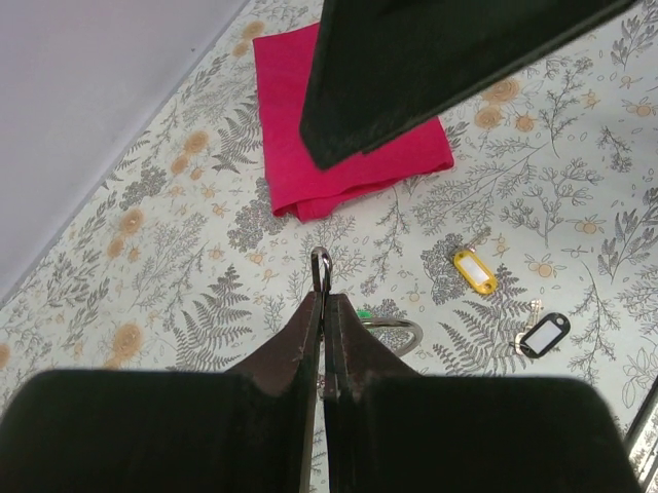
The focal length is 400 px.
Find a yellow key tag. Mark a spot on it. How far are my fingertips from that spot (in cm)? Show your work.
Where the fingertips would meet: at (321, 302), depth ≈ 14.9 cm
Yellow key tag: at (483, 281), depth ≈ 37.7 cm
Forward = object depth - fingertip depth = 37.7 - 14.9 = 22.8 cm
Right of the fingertips ≈ 14.8 cm
Down from the fingertips ≈ 1.0 cm
Total distance = √(forward² + right² + down²) = √(22.8² + 14.8² + 1.0²) = 27.2 cm
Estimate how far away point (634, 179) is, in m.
0.370
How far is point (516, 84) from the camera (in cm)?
44.7
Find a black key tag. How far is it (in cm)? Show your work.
Position in the image: (540, 339)
Opposite edges: (523, 354), (565, 317)
Apparent size = √((565 - 523)² + (354 - 317)²) = 56 px
Physical size ≈ 4.9 cm
Distance from the camera = focal length × physical size / apparent size = 400 × 4.9 / 56 = 35.0 cm
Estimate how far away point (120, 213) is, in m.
0.574
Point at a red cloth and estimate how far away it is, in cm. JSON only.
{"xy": [306, 192], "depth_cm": 45.0}
